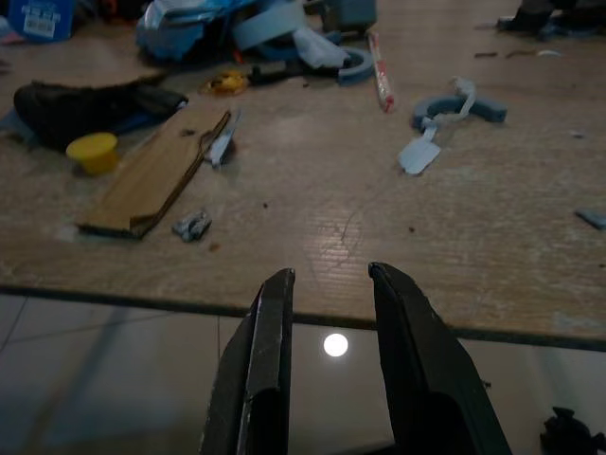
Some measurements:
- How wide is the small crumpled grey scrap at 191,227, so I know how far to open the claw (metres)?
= 0.019
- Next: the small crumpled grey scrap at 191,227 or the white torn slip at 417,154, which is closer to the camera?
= small crumpled grey scrap
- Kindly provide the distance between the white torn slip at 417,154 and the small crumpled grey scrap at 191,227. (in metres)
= 0.142
